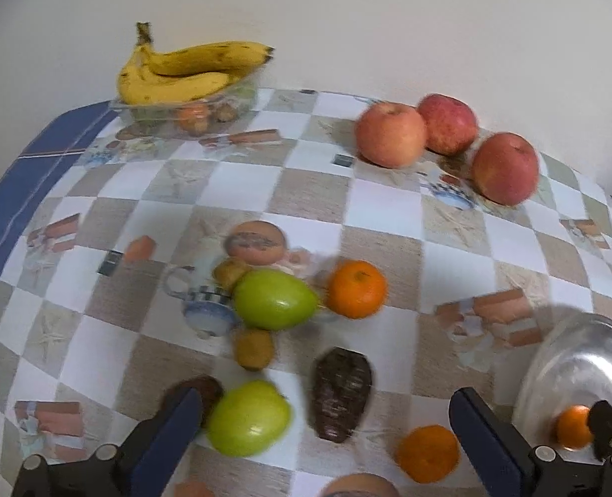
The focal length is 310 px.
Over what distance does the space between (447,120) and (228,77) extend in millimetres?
247

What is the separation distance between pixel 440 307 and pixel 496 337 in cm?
5.2

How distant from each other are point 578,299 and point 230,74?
1.446 ft

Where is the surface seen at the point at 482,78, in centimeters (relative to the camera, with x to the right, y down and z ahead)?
(22.7, -24.1, 31.6)

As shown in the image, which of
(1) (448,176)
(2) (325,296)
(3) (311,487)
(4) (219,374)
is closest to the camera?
(3) (311,487)

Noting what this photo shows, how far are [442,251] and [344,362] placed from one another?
132 mm

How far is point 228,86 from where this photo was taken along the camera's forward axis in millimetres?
306

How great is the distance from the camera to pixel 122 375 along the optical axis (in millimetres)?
178

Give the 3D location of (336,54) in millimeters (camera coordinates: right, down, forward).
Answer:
(36, -265, 352)

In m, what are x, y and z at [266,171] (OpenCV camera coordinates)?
(-0.038, -0.075, 0.288)

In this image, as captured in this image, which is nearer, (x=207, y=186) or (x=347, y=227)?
(x=347, y=227)

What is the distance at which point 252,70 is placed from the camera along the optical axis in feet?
1.061

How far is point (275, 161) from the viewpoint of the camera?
0.298 m

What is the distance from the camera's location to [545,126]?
1.062 ft

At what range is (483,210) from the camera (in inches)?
10.54

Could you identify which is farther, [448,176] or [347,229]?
[448,176]

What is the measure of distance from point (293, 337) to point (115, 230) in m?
0.199

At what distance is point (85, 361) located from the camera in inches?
7.15

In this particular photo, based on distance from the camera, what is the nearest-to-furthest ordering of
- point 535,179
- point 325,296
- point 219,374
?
point 219,374 < point 325,296 < point 535,179

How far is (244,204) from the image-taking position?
0.860ft

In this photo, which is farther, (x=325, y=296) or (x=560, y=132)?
(x=560, y=132)

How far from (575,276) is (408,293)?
7.67 inches

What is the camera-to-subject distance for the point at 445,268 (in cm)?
22.4
